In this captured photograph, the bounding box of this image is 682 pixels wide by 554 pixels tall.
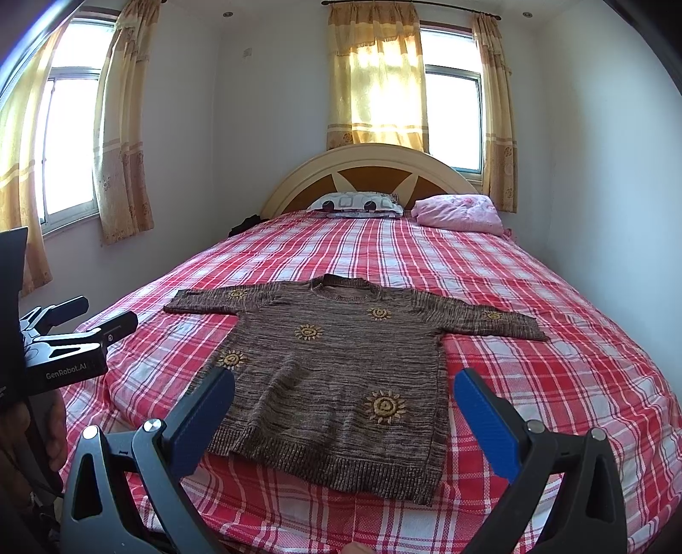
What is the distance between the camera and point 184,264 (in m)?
0.955

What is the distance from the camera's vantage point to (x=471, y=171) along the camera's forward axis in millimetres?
1770

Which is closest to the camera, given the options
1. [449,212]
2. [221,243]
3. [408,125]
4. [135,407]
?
[135,407]

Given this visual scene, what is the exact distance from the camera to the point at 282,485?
0.798 ft

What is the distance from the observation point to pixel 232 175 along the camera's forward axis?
2.026m

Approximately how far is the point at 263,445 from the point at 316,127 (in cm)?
213.9

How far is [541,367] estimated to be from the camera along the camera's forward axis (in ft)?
1.107

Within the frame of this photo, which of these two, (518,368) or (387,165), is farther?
(387,165)

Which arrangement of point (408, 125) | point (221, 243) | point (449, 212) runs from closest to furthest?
point (221, 243) → point (449, 212) → point (408, 125)

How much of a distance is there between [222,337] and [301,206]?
1.725 metres

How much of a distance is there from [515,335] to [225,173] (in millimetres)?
2425

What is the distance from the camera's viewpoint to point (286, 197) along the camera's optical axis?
6.574 feet

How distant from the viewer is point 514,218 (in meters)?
1.786

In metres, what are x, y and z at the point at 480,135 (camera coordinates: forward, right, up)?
(1.620, 1.110, 1.274)

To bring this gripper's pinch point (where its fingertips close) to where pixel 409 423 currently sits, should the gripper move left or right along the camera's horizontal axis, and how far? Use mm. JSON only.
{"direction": "right", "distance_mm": 82}

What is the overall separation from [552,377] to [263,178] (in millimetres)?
2274

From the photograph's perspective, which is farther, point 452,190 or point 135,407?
point 452,190

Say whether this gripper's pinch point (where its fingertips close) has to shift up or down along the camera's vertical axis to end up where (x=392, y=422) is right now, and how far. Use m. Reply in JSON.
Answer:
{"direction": "down", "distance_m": 0.126}

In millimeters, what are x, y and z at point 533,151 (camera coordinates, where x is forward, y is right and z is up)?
(1521, 1605, 1190)

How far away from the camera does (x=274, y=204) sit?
80.29 inches

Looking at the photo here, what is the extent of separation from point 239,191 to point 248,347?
2056 mm

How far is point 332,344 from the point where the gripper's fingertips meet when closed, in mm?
334

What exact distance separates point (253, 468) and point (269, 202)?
2101mm

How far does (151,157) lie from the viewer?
1.238m

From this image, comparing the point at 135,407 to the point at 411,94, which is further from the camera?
the point at 411,94

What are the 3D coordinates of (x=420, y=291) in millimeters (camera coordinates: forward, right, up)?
(614, 187, 3)

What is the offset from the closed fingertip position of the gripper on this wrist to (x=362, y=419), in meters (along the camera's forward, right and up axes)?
(0.172, 0.023, -0.123)
